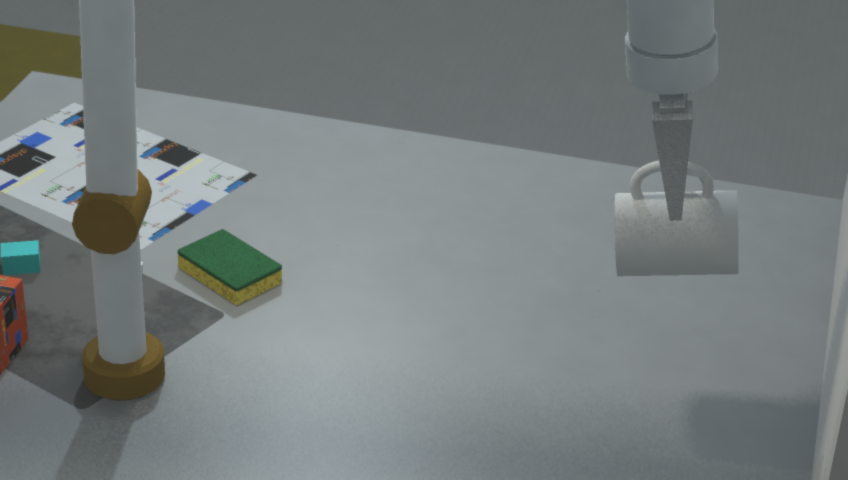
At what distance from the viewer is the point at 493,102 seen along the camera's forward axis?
4240 mm

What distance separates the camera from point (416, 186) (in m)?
2.053

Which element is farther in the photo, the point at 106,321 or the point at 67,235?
the point at 67,235

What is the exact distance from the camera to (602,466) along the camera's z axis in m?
1.632

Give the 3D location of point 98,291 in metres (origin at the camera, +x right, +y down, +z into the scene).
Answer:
(-0.309, 0.049, 1.643)

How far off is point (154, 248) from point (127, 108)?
40.3 centimetres

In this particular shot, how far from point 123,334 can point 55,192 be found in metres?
0.403

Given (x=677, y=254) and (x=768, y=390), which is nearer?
(x=677, y=254)

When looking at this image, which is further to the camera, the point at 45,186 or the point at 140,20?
the point at 140,20

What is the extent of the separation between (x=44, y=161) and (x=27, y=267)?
0.242m

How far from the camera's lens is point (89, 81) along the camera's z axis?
152.1 cm

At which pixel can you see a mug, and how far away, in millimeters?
[676, 240], 1550 millimeters

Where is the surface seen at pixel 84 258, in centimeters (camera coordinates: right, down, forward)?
(-37.2, 2.0, 189.8)

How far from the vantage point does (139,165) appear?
207.1 centimetres

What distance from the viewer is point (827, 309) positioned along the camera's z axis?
1.866 meters

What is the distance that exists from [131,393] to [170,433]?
0.210ft

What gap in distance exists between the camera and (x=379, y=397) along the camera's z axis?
1.709 meters

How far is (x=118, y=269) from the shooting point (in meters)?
1.623
